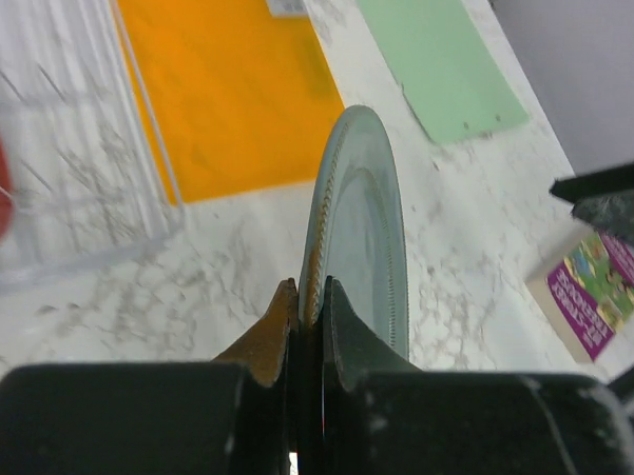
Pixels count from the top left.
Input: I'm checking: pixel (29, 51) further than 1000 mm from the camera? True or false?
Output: False
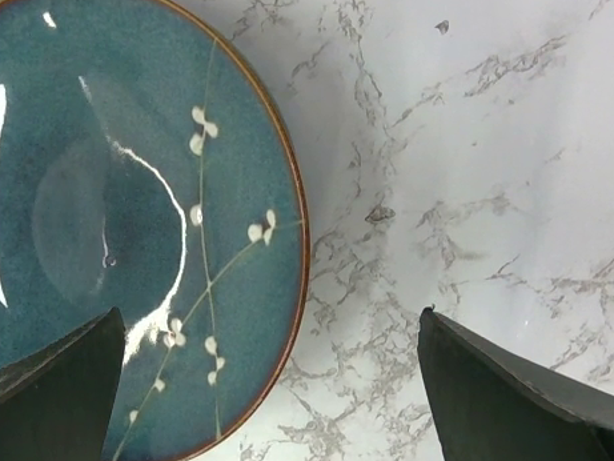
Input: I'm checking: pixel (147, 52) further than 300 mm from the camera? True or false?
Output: False
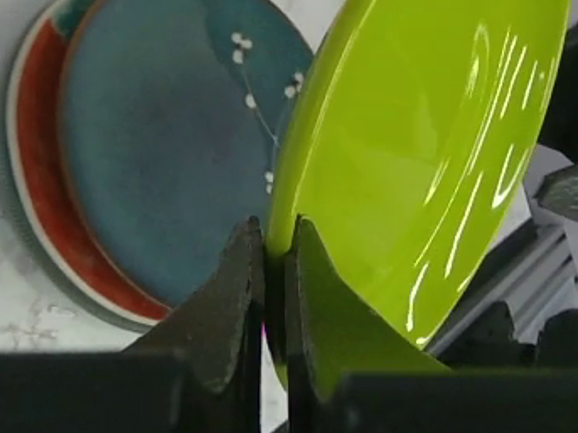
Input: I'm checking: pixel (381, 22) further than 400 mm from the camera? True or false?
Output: False
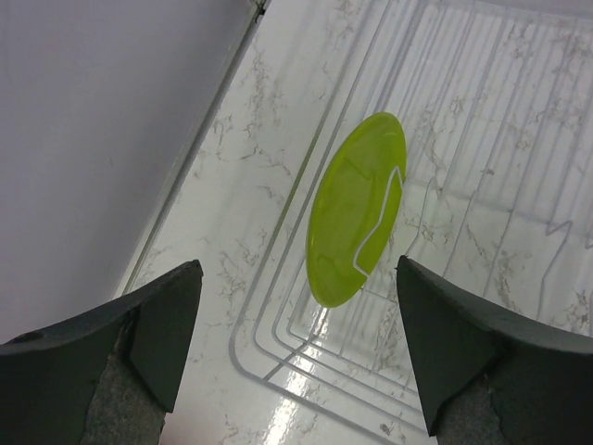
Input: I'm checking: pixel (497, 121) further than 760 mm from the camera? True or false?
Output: False
